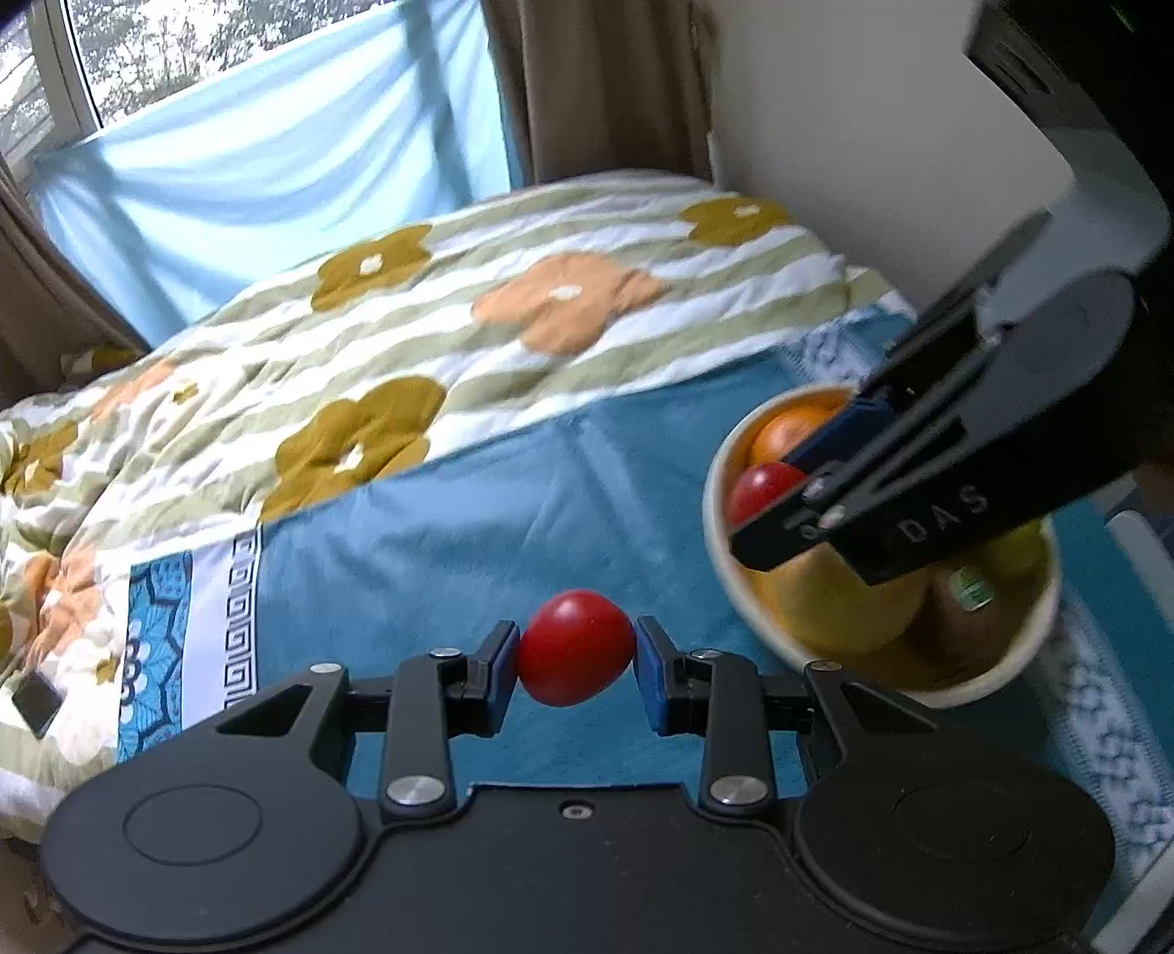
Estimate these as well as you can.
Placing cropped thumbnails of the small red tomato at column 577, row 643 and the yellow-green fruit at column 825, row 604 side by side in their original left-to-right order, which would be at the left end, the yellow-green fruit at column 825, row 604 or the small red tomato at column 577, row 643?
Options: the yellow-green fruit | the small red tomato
the small red tomato
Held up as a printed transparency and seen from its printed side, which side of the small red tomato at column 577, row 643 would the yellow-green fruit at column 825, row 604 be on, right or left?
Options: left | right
right
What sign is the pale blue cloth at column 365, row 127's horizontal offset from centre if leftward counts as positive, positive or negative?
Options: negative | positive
positive
